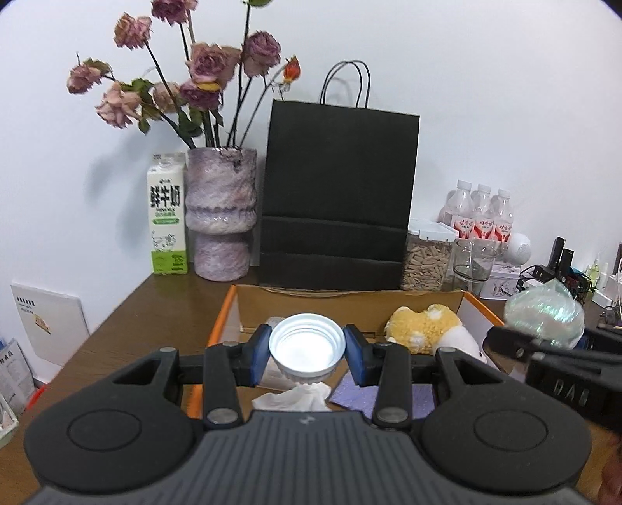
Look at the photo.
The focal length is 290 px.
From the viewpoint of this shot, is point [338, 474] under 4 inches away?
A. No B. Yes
B. Yes
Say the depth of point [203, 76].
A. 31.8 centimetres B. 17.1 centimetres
A. 31.8 centimetres
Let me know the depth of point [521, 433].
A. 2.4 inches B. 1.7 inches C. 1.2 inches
B. 1.7 inches
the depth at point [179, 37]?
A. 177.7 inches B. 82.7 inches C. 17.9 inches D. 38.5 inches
C. 17.9 inches
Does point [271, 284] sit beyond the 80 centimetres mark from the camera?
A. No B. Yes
A. No
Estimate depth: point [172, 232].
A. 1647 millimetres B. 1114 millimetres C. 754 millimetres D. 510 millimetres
D. 510 millimetres
